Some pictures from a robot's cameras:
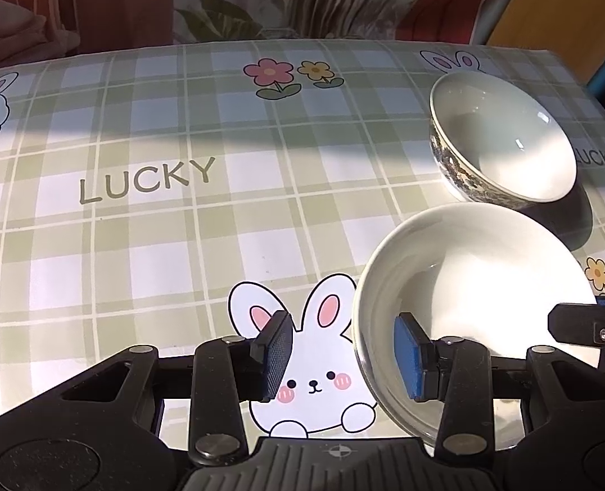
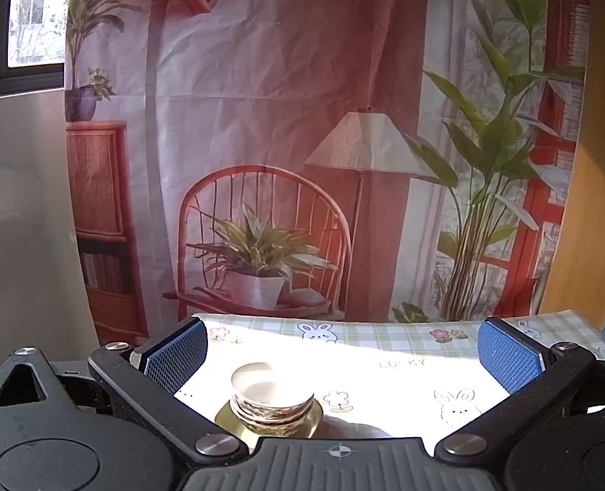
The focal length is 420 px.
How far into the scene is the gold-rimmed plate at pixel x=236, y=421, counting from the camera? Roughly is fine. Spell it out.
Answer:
fifty-five centimetres
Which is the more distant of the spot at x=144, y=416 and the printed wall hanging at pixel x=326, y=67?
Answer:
the printed wall hanging at pixel x=326, y=67
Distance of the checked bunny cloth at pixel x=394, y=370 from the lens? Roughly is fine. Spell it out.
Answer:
seventy centimetres
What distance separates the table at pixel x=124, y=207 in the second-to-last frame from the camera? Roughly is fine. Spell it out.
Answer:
twenty-three centimetres
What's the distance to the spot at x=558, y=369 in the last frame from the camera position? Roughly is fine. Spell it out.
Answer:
eight centimetres
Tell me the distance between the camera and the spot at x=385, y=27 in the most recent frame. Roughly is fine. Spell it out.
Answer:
sixty-nine centimetres
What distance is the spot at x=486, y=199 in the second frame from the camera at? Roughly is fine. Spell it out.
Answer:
eighty-one centimetres
